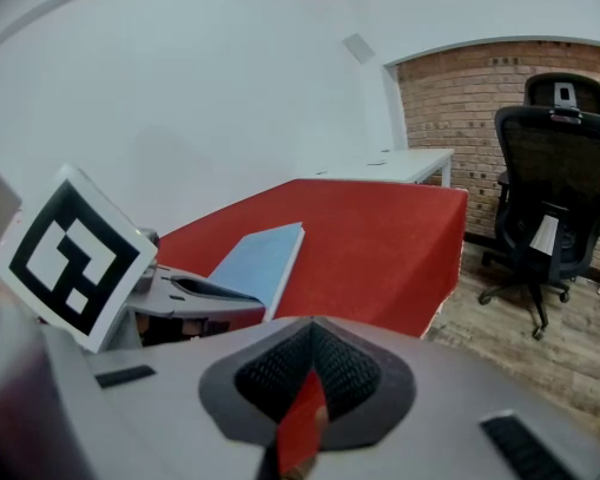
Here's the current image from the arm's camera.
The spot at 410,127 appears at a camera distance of 44.5 in.
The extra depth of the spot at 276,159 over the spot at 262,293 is 25.4 in.
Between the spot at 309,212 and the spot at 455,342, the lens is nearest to the spot at 309,212.
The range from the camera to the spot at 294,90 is 31.2 in.
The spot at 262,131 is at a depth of 30.9 in.
